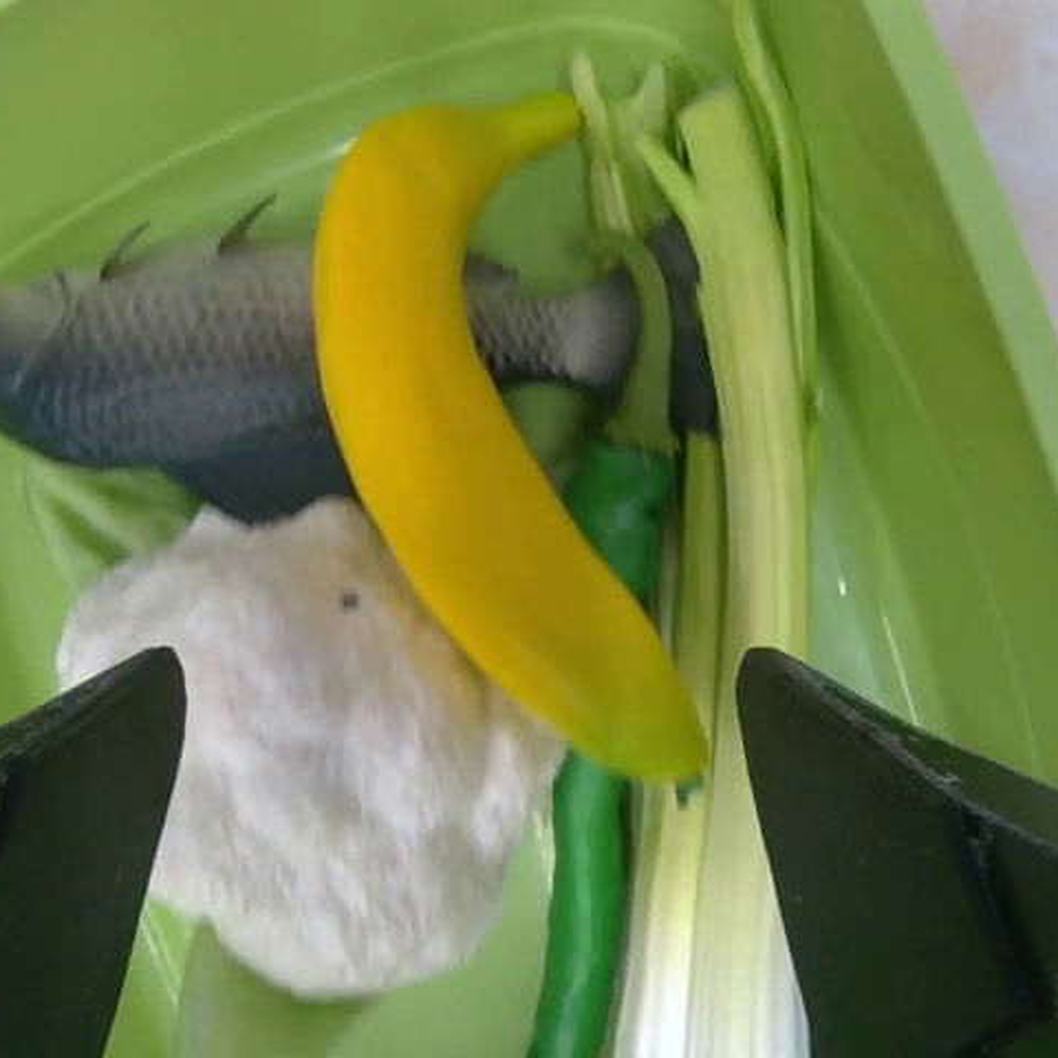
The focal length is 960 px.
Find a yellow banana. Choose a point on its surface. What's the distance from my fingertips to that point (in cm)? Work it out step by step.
Where the fingertips would meet: at (460, 667), depth ≈ 14.9 cm
Yellow banana: at (521, 589), depth ≈ 17.9 cm
Ahead = object depth - fingertip depth = 17.9 - 14.9 = 3.0 cm
Right of the fingertips ≈ 1.1 cm
Down from the fingertips ≈ -1.0 cm
Distance = √(ahead² + right² + down²) = √(3.0² + 1.1² + (-1.0)²) = 3.3 cm
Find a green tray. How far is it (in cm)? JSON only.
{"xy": [34, 122], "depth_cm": 21.9}
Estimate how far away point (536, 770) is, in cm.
20.8
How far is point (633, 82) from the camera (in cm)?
23.2
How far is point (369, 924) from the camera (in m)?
0.19
